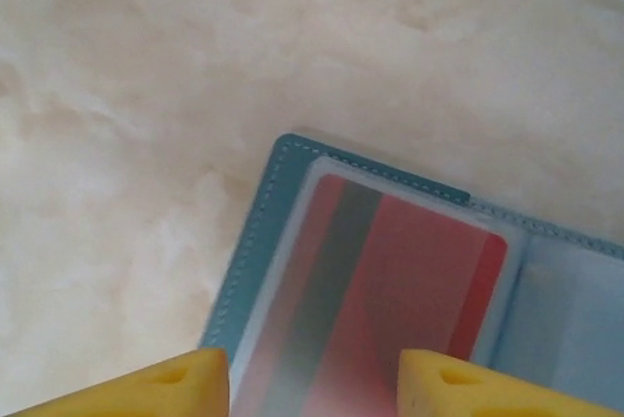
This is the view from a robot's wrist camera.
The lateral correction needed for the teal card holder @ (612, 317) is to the right.
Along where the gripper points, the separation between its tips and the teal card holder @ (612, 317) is 3.6 centimetres.
